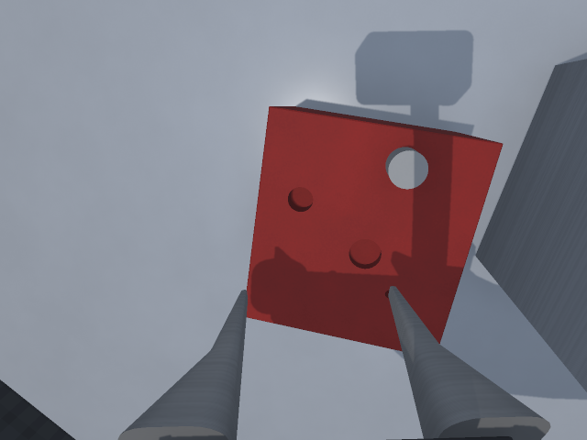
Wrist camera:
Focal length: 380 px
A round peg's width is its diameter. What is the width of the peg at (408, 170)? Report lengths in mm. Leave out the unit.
15
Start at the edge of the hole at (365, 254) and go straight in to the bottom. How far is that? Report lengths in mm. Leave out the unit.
5
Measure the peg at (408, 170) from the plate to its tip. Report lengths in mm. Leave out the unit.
13
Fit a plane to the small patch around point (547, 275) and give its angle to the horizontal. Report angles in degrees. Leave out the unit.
90
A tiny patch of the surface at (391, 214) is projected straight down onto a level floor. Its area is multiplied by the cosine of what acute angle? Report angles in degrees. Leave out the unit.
0
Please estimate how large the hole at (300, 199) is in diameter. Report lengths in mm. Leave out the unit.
12
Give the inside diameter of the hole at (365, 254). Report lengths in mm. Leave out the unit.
15
